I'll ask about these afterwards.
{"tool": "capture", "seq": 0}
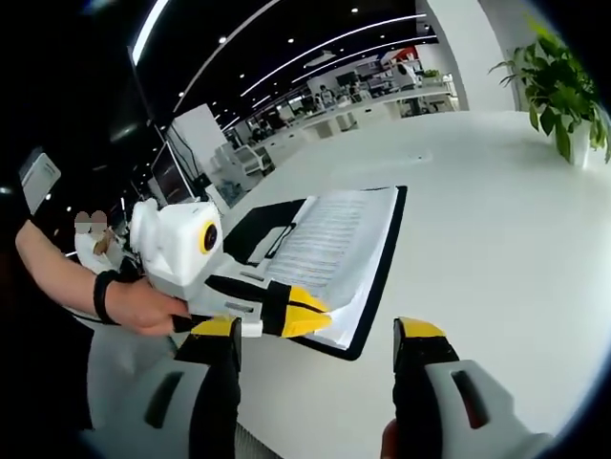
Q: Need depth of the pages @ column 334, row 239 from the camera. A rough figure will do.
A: 32 cm.
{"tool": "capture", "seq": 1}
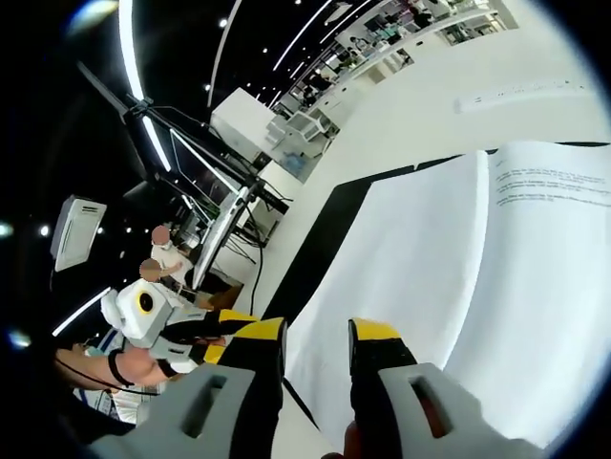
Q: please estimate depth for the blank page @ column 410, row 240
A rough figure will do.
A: 18 cm.
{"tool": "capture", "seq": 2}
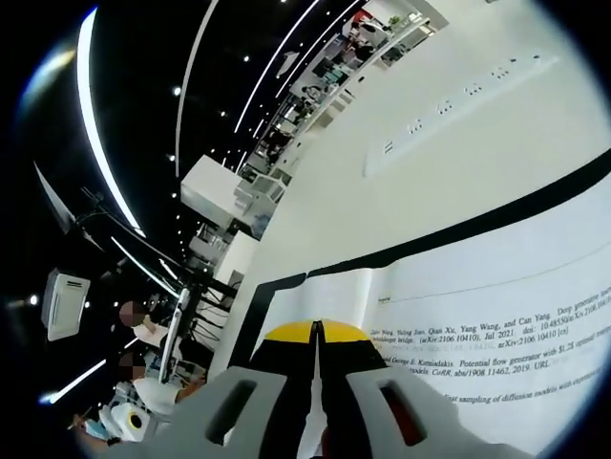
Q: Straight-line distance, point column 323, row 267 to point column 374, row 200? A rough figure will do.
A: 8 cm.
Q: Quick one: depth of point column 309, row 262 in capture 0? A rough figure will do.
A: 30 cm.
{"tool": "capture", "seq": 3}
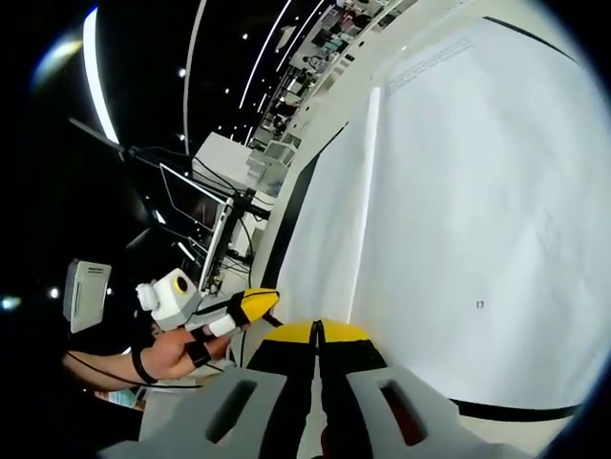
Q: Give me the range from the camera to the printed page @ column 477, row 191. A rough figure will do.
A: 6 cm.
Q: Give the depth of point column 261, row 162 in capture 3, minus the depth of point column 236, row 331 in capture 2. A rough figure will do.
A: 323 cm.
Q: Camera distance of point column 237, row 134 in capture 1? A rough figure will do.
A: 378 cm.
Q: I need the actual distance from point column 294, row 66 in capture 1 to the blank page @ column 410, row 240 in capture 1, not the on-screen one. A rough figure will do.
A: 577 cm.
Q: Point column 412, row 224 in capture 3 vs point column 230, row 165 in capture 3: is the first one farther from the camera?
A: No.
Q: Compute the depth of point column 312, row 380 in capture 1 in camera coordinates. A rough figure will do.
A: 17 cm.
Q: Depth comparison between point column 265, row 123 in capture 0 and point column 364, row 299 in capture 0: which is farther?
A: Point column 265, row 123 in capture 0.
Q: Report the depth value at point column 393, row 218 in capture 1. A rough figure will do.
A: 22 cm.
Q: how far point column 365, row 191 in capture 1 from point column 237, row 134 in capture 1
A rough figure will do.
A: 442 cm.
